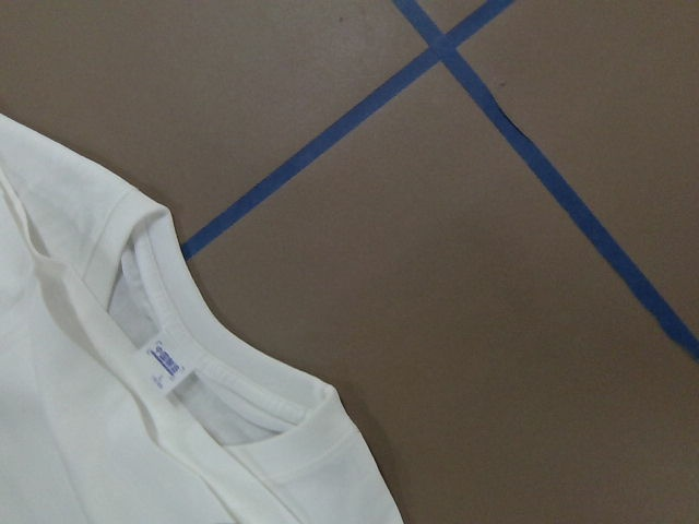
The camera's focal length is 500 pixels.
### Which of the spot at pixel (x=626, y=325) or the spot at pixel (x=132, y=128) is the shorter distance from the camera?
The spot at pixel (x=626, y=325)

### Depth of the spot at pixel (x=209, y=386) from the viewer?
28.4 centimetres

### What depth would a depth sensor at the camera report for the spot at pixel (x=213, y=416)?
28.3 centimetres

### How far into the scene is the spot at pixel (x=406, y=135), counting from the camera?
28.0 centimetres

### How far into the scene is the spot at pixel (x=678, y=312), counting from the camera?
24.9 centimetres

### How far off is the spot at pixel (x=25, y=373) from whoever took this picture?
31.1 centimetres

